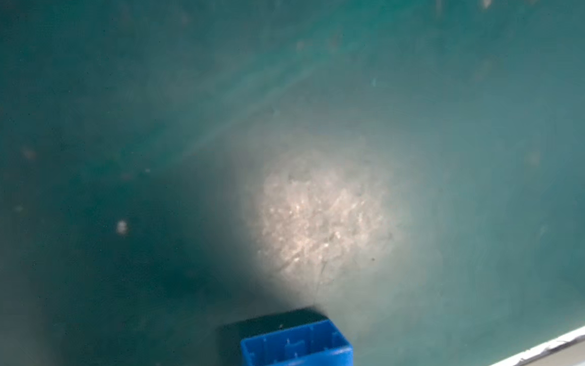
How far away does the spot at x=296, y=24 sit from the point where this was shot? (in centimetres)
9
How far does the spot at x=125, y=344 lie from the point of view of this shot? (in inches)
4
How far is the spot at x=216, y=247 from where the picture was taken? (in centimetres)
10
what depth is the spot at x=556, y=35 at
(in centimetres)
12
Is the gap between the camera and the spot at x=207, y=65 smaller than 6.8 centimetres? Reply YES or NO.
NO.
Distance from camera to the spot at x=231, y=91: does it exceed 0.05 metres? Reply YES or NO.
YES.
